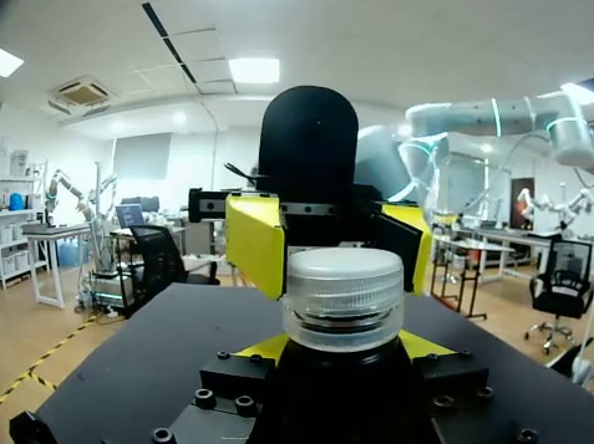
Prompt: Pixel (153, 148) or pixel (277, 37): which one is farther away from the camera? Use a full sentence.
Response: Seen from the camera, of pixel (153, 148) and pixel (277, 37) the further one is pixel (153, 148).

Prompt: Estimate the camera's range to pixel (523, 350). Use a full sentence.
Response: The camera sees pixel (523, 350) at a depth of 140 cm.

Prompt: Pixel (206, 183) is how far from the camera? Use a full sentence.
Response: Seen from the camera, pixel (206, 183) lies at a depth of 443 cm.

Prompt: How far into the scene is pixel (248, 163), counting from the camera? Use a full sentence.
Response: In this image, the depth of pixel (248, 163) is roughly 438 cm.

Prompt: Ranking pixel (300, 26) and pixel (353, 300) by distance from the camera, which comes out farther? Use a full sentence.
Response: Of pixel (300, 26) and pixel (353, 300), the one with the larger depth is pixel (300, 26).

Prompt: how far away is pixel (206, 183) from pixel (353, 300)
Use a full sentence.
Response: The real-world distance between pixel (353, 300) and pixel (206, 183) is approximately 470 cm.

